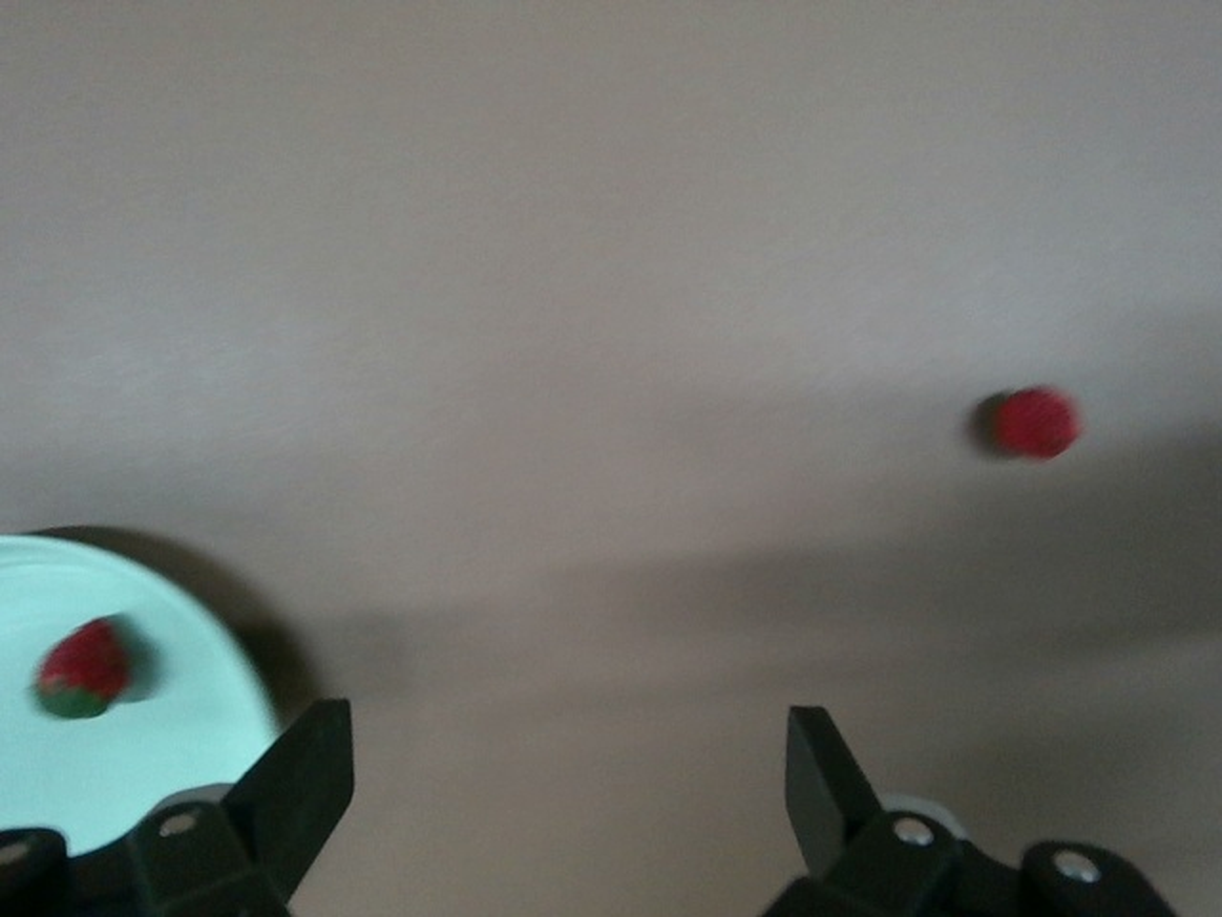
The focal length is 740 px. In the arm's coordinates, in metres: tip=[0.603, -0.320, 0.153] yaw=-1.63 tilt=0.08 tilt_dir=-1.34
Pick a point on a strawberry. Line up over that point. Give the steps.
Strawberry: pixel (86, 669)
Where the gripper would land: (567, 587)
Offset right in the image ~ -0.183 m
Offset up in the image ~ -0.017 m
Image right, in the arm's axes = (cos(yaw), sin(yaw)) = (cos(-1.63), sin(-1.63)) = (-0.059, -0.998)
Image up, in the arm's axes = (-sin(yaw), cos(yaw)) = (0.998, -0.059)
Move = offset right * image right + offset up * image up = -0.183 * (-0.059, -0.998) + (-0.017) * (0.998, -0.059) = (-0.006, 0.184) m
Target = tip + move = (0.603, -0.320) + (-0.006, 0.184) = (0.597, -0.136) m
Length of the move = sqrt((-0.006)**2 + 0.184**2) = 0.184 m
Lined up before the move (within 0.02 m)? 0.184 >= 0.02, so no
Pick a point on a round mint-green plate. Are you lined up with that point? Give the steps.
Round mint-green plate: pixel (193, 725)
Where the gripper would land: (567, 587)
Offset right in the image ~ -0.156 m
Offset up in the image ~ -0.049 m
Image right, in the arm's axes = (cos(yaw), sin(yaw)) = (cos(-1.63), sin(-1.63)) = (-0.059, -0.998)
Image up, in the arm's axes = (-sin(yaw), cos(yaw)) = (0.998, -0.059)
Move = offset right * image right + offset up * image up = -0.156 * (-0.059, -0.998) + (-0.049) * (0.998, -0.059) = (-0.040, 0.159) m
Target = tip + move = (0.603, -0.320) + (-0.040, 0.159) = (0.563, -0.161) m
Length of the move = sqrt((-0.040)**2 + 0.159**2) = 0.164 m
Lined up (within 0.02 m)? 0.164 >= 0.02, so no
